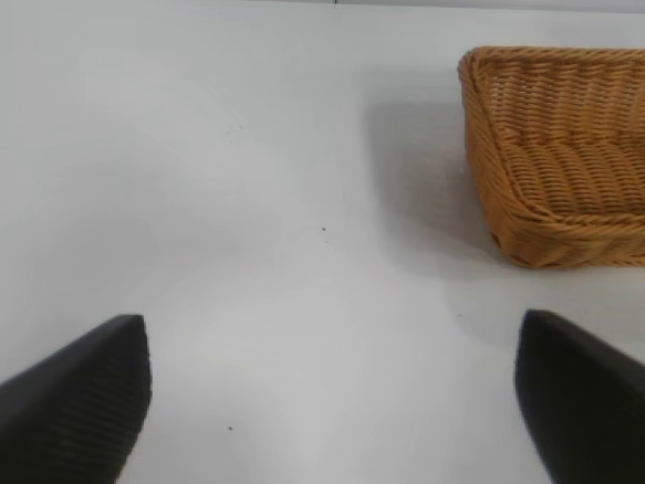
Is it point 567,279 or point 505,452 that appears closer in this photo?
point 505,452

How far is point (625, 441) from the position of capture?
0.083m

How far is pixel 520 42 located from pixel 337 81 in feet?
0.743

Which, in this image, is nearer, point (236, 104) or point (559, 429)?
point (559, 429)

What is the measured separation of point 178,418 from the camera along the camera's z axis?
354 millimetres

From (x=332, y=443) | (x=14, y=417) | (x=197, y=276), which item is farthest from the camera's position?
(x=197, y=276)

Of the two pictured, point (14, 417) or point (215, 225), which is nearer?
point (14, 417)

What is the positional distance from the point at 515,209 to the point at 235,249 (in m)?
0.207

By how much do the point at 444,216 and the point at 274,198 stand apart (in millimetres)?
141

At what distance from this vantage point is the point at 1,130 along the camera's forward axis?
0.513 metres

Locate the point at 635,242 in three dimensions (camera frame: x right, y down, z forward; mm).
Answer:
(204, 0, 368)

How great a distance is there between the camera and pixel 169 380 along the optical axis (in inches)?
14.54

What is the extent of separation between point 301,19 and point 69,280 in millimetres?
395

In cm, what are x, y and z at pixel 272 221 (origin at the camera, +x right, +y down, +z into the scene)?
(-4.0, -1.7, 46.0)

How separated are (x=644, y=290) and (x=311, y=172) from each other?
0.278 metres

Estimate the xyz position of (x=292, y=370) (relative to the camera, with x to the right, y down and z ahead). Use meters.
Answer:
(-0.019, 0.084, 0.376)

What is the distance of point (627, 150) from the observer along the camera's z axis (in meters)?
0.501

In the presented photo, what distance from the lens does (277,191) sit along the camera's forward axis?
0.481 m

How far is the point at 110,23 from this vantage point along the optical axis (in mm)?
623

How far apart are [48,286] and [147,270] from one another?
0.222 ft

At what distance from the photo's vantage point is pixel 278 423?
0.354 metres

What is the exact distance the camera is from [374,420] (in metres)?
0.357

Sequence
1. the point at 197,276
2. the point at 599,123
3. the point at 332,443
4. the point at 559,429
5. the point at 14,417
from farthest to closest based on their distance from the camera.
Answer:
the point at 599,123 > the point at 197,276 > the point at 332,443 > the point at 559,429 > the point at 14,417
